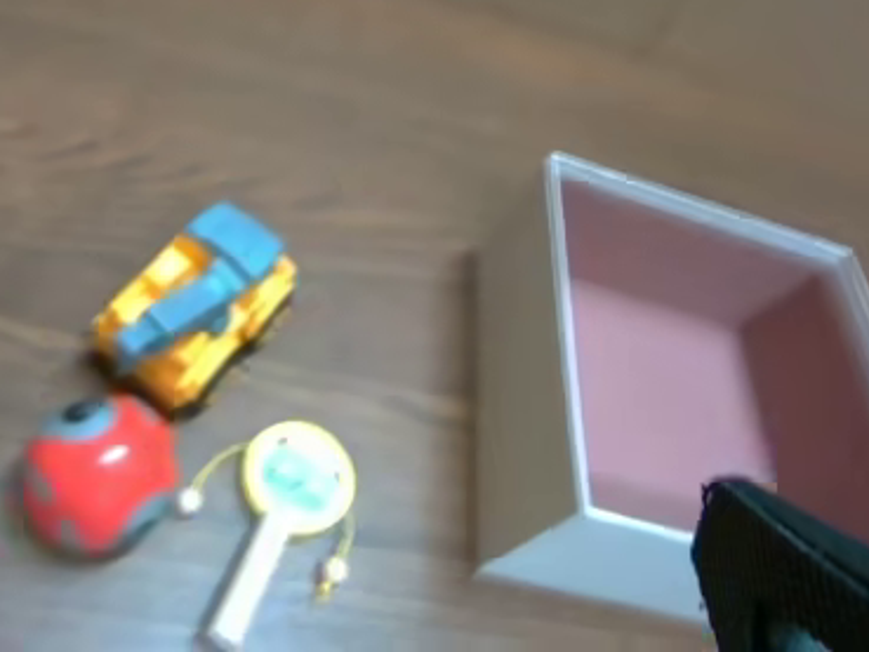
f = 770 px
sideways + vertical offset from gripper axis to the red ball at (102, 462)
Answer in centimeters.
Go 8.0 centimetres to the left and 11.9 centimetres down.
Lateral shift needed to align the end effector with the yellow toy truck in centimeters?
Looks like 5.2 centimetres to the left.
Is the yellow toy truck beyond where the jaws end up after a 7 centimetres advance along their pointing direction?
yes
